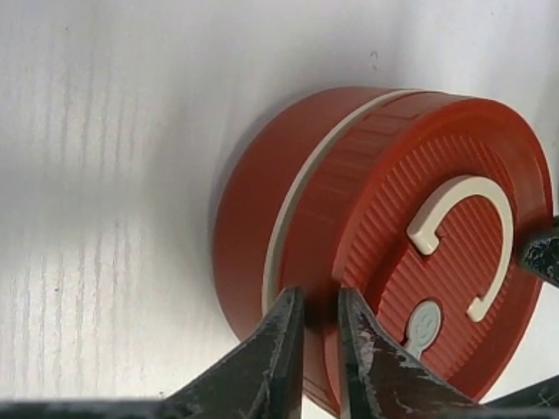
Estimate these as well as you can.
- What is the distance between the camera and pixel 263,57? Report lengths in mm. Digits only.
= 191
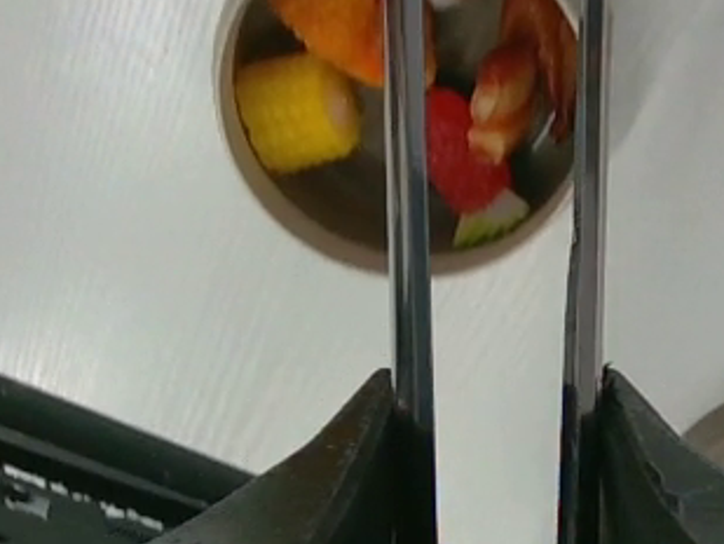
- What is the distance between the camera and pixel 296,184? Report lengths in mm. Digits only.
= 300
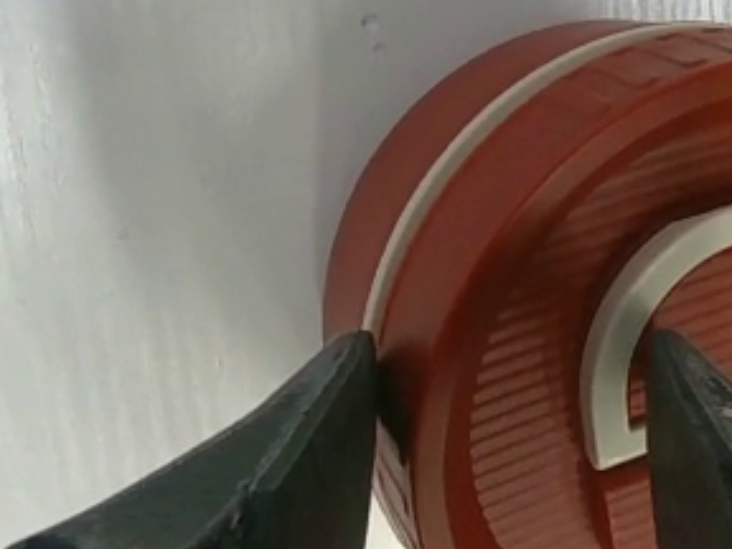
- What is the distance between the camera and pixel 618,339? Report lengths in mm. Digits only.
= 141
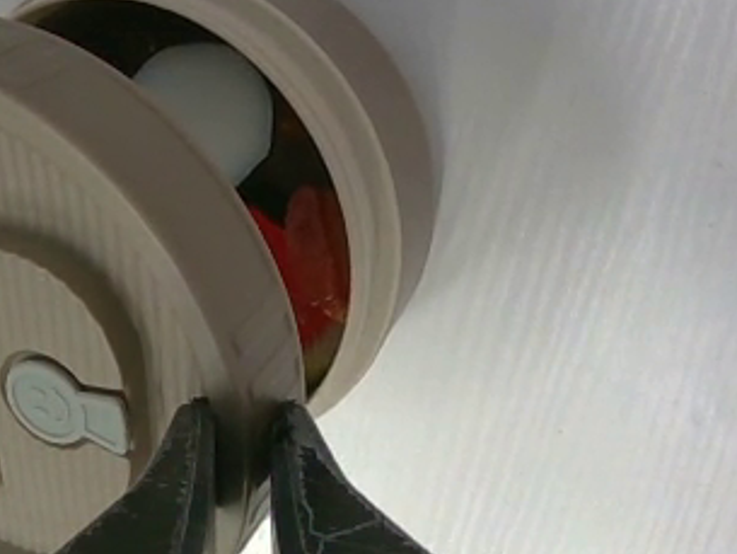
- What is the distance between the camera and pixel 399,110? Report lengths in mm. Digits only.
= 212
